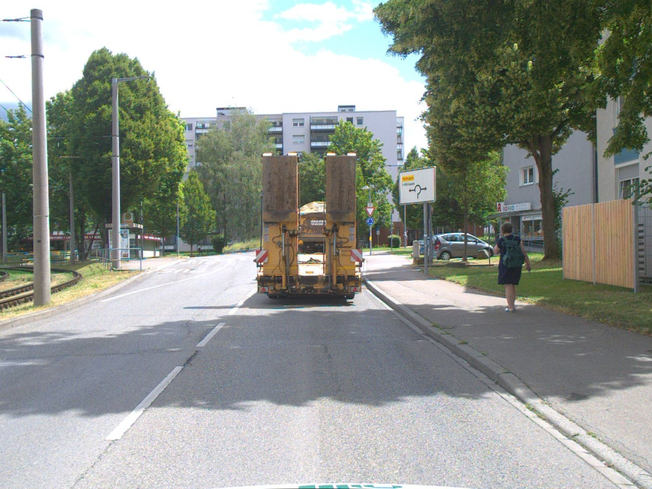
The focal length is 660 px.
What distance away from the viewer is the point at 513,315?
40.6 feet

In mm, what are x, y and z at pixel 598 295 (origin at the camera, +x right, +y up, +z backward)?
(5722, -1011, -13897)

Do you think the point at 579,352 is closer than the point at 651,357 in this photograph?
No

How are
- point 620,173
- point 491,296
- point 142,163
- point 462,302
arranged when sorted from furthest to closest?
1. point 142,163
2. point 620,173
3. point 491,296
4. point 462,302

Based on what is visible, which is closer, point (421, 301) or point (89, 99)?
point (421, 301)

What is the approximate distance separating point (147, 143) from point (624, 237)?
3537 centimetres

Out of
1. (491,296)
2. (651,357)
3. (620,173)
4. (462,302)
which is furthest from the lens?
(620,173)

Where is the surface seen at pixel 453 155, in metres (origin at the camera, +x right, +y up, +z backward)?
(5.55, 3.68, -28.76)

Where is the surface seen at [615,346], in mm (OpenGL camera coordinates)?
(3805, -1272, -8719)

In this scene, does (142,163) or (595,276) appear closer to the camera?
(595,276)

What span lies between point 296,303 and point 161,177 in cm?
3151

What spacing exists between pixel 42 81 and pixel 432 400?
13.1 meters

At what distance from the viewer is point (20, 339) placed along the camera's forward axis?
33.7 ft

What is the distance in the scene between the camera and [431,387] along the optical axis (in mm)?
7008

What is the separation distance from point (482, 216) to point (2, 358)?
4761 centimetres

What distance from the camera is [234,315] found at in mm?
13915

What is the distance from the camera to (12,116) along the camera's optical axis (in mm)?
64600

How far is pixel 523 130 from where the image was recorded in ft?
83.8

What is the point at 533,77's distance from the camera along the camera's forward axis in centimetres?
1215

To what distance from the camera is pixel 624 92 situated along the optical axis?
45.3ft

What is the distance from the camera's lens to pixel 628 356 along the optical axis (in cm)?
796

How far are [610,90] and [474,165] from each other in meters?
20.0

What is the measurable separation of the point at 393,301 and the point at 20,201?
5749 cm
